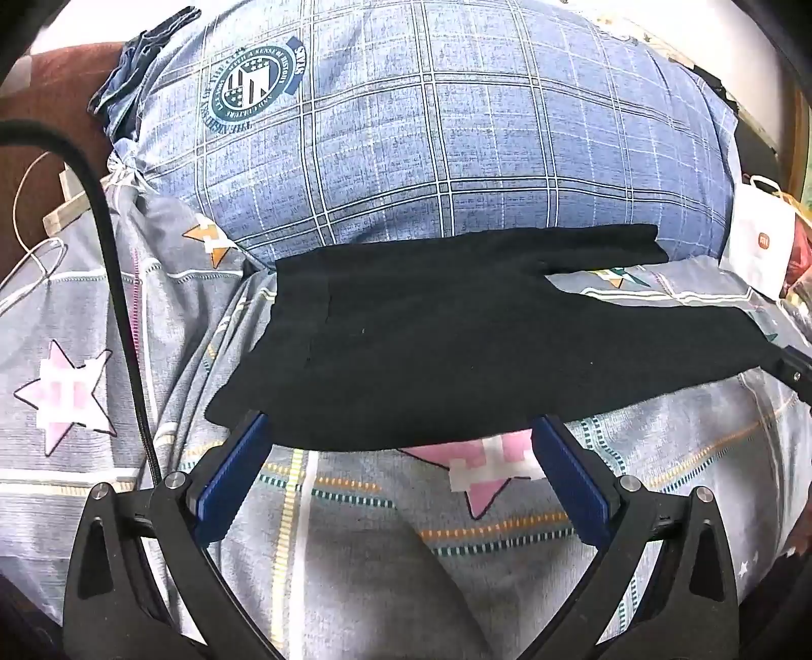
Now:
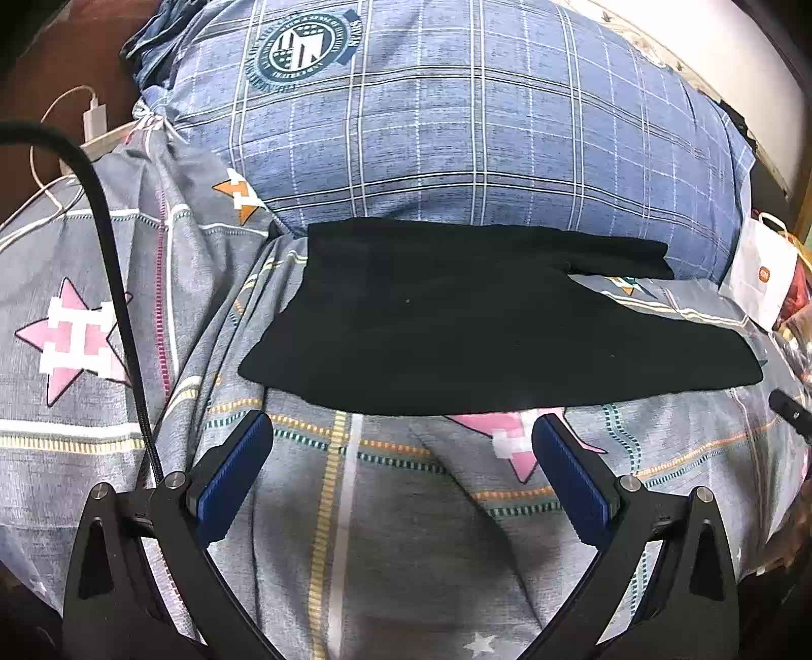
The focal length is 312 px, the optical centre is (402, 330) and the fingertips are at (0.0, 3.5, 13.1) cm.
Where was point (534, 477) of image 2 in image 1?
[490, 512]
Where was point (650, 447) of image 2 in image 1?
[638, 462]
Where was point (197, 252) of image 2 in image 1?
[167, 303]
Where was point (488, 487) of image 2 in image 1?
[435, 525]
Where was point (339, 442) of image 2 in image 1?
[296, 480]
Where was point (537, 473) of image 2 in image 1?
[493, 507]
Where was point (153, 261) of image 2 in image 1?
[129, 316]
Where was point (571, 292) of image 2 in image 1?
[547, 295]
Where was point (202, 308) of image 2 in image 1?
[176, 357]
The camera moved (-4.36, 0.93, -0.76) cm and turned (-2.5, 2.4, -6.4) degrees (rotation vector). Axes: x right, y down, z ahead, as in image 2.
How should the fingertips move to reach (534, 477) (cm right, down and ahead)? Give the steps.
Same point in image 1: (490, 512)
Lens distortion: too large to triangulate
Estimated depth ≈ 14.8 cm
Right of the camera ≈ 7.3 cm
Down from the camera ≈ 8.2 cm
From the fingertips = (right, down, depth) − fingertips = (7.3, 8.2, 14.8) − (0.0, 3.5, 13.1) = (7.3, 4.7, 1.7) cm
Between the fingers? no
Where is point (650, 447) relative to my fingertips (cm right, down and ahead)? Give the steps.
Same point in image 1: (638, 462)
Lens distortion: too large to triangulate
Estimated depth ≈ 15.8 cm
Right of the camera ≈ 17.7 cm
Down from the camera ≈ 8.3 cm
From the fingertips = (right, down, depth) − fingertips = (17.7, 8.3, 15.8) − (0.0, 3.5, 13.1) = (17.7, 4.8, 2.7) cm
Between the fingers? no
